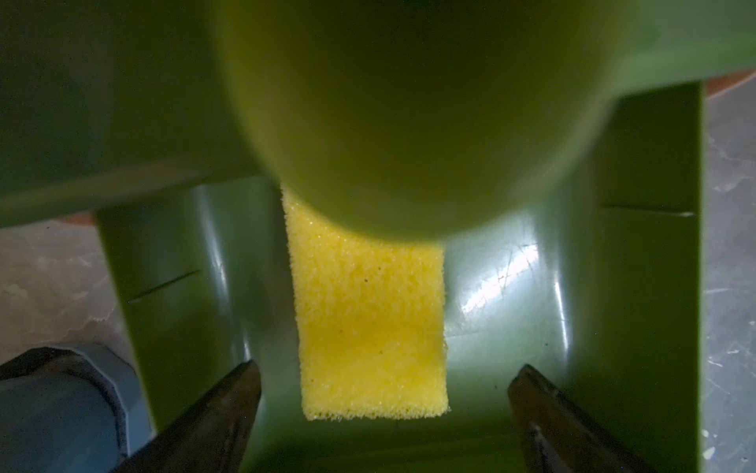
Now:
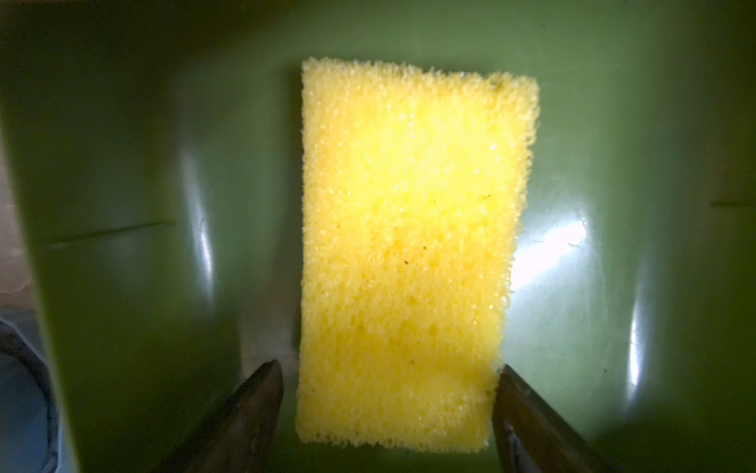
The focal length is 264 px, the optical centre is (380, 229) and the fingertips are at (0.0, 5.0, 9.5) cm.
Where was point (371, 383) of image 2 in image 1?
[353, 371]
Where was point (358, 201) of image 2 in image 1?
[326, 241]
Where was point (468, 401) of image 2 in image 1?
[427, 375]
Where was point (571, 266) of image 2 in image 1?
[504, 265]
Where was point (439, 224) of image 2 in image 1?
[386, 250]
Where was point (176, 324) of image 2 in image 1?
[212, 343]
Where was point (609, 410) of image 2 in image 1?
[555, 377]
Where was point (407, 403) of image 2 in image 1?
[382, 383]
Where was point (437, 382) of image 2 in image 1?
[402, 364]
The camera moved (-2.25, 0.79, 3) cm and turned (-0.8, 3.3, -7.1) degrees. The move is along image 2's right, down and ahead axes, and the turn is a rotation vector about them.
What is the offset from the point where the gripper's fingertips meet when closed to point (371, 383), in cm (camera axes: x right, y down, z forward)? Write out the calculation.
In image 1: (353, 371)
Lens distortion: small
Without the rotation = (353, 371) rotated by (0.8, -3.3, 7.1) degrees = (321, 362)
Shift in x = 321 - 371 = -50 px
Pixels from centre = 321 - 380 = -59 px
Depth = (focal length × move right - pixels from centre × move ahead) / shift = (264 × (-2.25) - (-59) × 3) / (-50) = (-594 - (-177)) / (-50) = -417 / (-50) = 8.3 cm
Right of the camera ≈ -0.3 cm
Down from the camera ≈ 4.6 cm
From the fingertips = (right, down, depth) - fingertips = (-0.3, 4.6, 8.3) - (0.0, 5.0, 9.5) = (-0.3, -0.4, -1.2) cm
If I closed now, would that point be between the fingertips? yes
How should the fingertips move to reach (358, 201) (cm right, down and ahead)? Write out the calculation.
In image 1: (326, 241)
Lens distortion: small
Without the rotation = (326, 241) rotated by (0.8, -3.3, 7.1) degrees = (309, 230)
Shift in x = 309 - 358 = -49 px
Pixels from centre = 309 - 380 = -71 px
Depth = (focal length × move right - pixels from centre × move ahead) / shift = (264 × (-2.25) - (-71) × 3) / (-49) = (-594 - (-213)) / (-49) = -381 / (-49) = 7.8 cm
Right of the camera = (x - centre x) × depth / focal length = (358 - 380) × 7.8 / 264 = -0.7 cm
Down from the camera = (y - centre y) × depth / focal length = (201 - 229) × 7.8 / 264 = -0.8 cm
From the fingertips = (right, down, depth) - fingertips = (-0.7, -0.8, 7.8) - (0.0, 5.0, 9.5) = (-0.7, -5.8, -1.7) cm
If I closed now, would that point be between the fingertips? no
